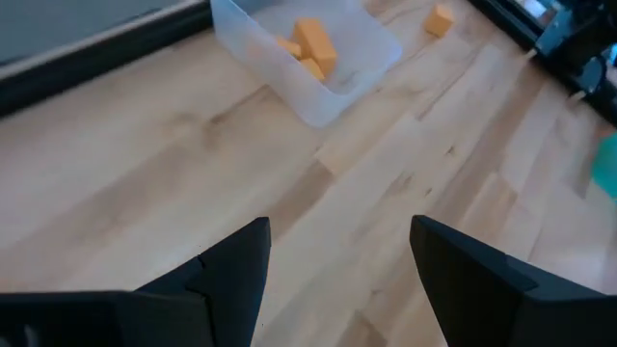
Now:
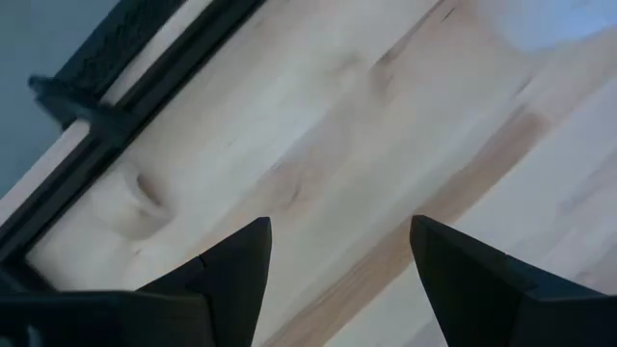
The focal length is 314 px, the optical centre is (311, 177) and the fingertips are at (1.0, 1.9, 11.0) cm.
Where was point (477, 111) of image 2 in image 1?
[285, 161]
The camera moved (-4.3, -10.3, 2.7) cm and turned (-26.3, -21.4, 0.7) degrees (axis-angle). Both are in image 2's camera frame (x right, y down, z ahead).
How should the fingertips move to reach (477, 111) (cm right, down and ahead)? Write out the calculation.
In image 1: (285, 161)
Lens distortion: small
With the camera's turn undone = (285, 161) rotated by (26.3, 21.4, -0.7) degrees = (411, -5)
Disparity in y = -5 − 111 = -116 px
Pixels from centre = -5 − 177 = -182 px
Depth = (focal length × move down − pixels from centre × move ahead) / disparity = (314 × (-10.3) − (-182) × 2.7) / (-116) = (-3234.2 − (-491.4)) / (-116) = -2742.8 / (-116) = 23.6 cm
Right of the camera = (x − centre x) × depth / focal length = (477 − 311) × 23.6 / 314 = 12.5 cm
Down from the camera = (y − centre y) × depth / focal length = (111 − 177) × 23.6 / 314 = -5.0 cm
Offset = (right, down, depth) − fingertips = (12.5, -5.0, 23.6) − (1.0, 1.9, 11.0) = (11.5, -6.9, 12.6) cm
Between the fingers? no
